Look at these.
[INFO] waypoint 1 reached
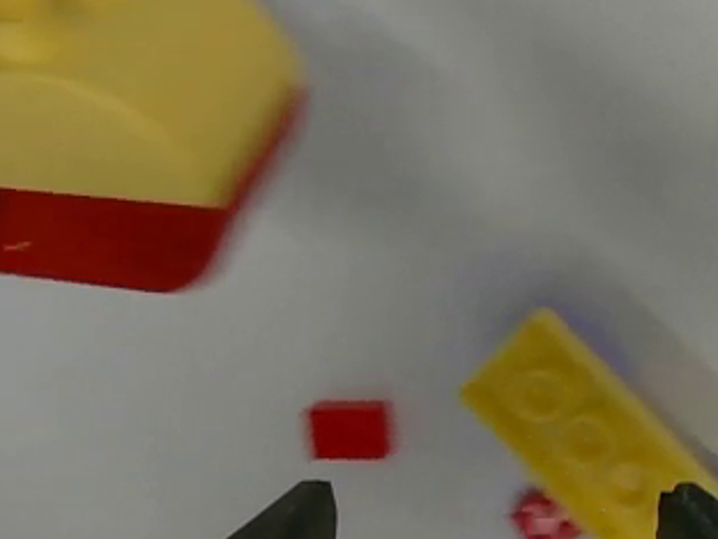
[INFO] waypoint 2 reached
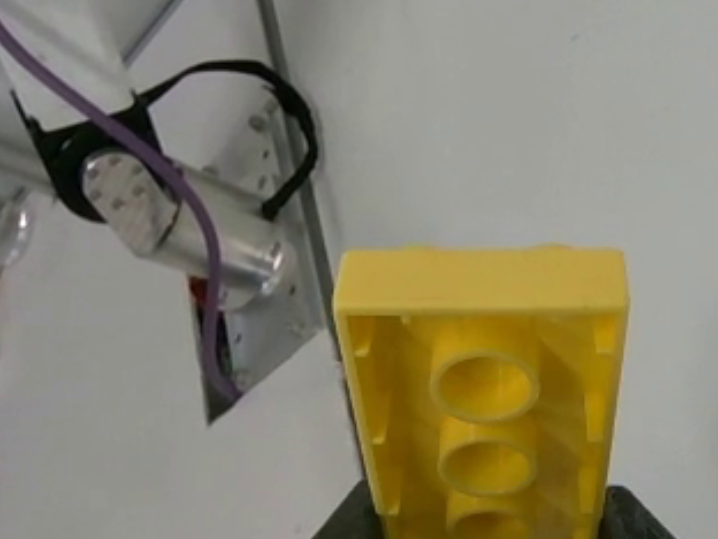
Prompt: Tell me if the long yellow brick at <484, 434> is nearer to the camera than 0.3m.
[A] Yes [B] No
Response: [A] Yes

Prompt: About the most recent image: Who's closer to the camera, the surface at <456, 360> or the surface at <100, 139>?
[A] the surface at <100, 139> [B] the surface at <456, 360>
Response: [B] the surface at <456, 360>

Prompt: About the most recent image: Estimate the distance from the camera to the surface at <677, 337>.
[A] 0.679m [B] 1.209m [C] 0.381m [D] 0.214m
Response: [C] 0.381m

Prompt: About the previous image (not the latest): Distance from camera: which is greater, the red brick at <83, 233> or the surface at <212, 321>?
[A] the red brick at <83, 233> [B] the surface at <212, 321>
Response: [B] the surface at <212, 321>

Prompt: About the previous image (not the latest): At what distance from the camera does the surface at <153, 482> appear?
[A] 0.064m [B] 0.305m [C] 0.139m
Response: [B] 0.305m

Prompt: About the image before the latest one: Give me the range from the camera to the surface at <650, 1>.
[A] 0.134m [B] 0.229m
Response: [B] 0.229m

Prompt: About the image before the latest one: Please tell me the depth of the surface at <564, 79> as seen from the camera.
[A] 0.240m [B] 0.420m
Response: [A] 0.240m

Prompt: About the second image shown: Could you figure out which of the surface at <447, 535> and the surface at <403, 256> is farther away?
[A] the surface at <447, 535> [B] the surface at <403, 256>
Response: [A] the surface at <447, 535>

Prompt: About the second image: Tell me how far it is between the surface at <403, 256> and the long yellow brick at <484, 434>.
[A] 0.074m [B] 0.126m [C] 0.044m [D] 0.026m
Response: [D] 0.026m

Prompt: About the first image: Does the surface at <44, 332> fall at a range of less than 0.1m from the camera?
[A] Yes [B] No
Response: [B] No

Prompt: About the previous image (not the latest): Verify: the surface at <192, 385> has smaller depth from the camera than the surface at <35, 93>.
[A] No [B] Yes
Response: [A] No

